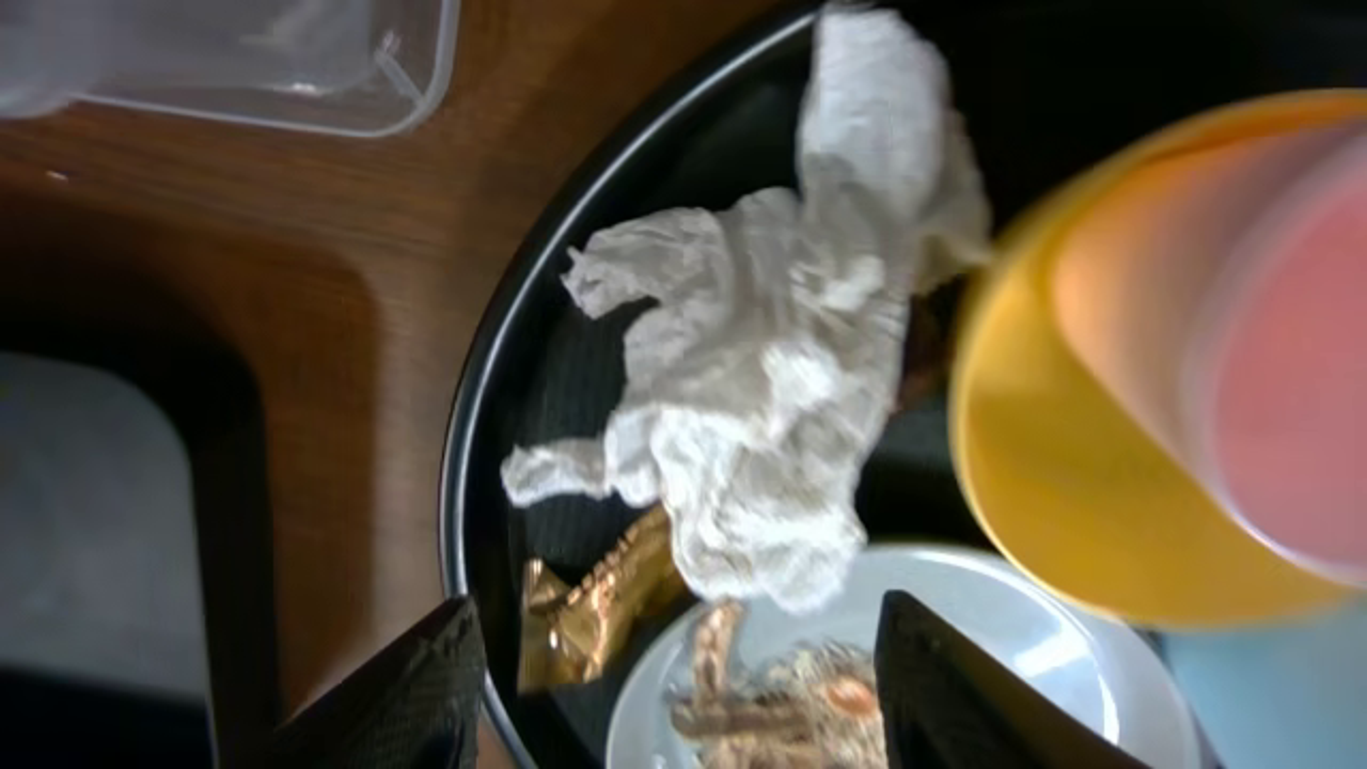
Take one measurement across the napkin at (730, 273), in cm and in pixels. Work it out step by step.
True size ≈ 7.9 cm
Endpoints: (618, 225), (900, 348)
Size in pixels = √((900 − 618)² + (348 − 225)²) = 308 px
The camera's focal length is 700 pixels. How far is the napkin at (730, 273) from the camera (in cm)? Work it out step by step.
Depth = focal length × true size ÷ size in pixels = 700 × 7.9 ÷ 308 = 18.0 cm
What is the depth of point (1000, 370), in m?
0.190
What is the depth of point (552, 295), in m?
0.199
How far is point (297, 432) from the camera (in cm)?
23.2
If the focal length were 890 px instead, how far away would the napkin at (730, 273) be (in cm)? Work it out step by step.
Depth = focal length × true size ÷ size in pixels = 890 × 7.9 ÷ 308 = 22.8 cm
